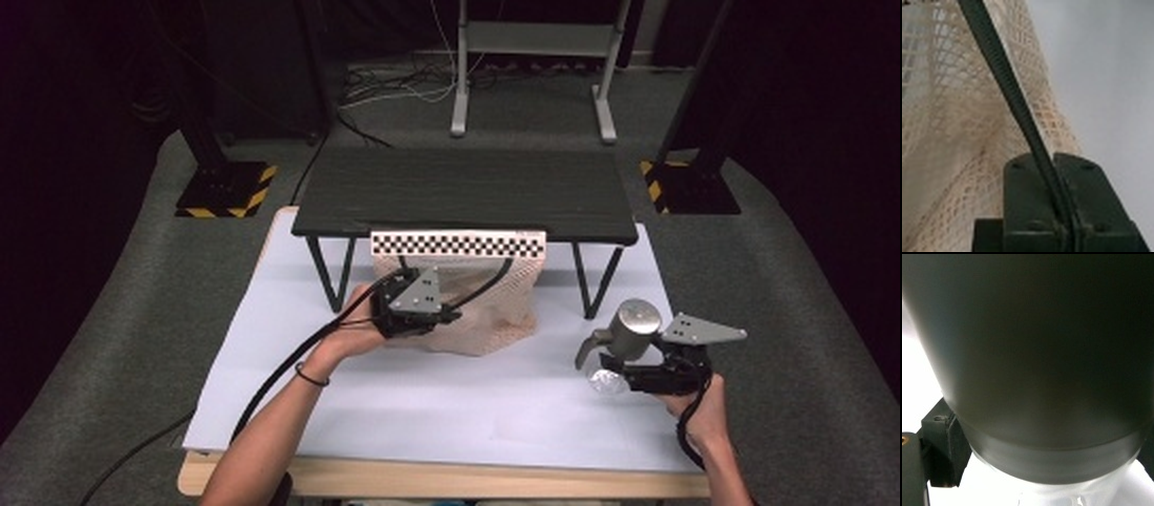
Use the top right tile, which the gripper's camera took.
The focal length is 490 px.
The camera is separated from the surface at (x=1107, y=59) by 0.305 m.
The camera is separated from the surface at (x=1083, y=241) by 0.085 m.
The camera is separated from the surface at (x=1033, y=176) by 0.124 m.
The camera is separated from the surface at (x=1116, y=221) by 0.089 m.
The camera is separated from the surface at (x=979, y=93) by 0.242 m.
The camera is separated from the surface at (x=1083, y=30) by 0.326 m.
